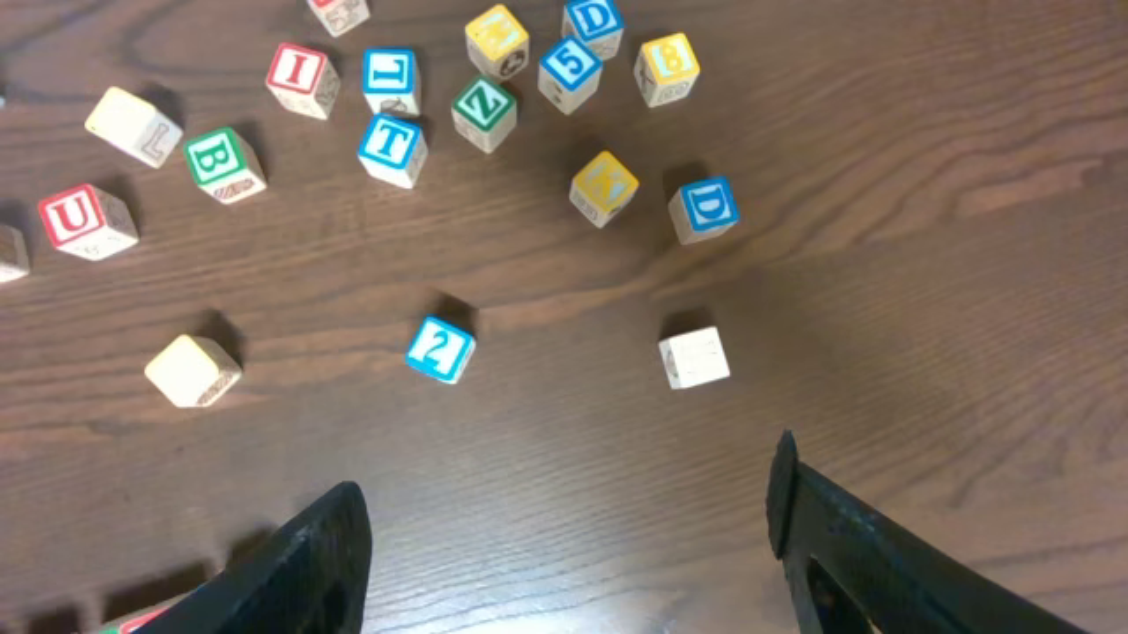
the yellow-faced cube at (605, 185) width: 37 mm.
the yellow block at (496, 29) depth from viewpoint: 357 mm.
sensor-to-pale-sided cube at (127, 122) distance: 332 mm.
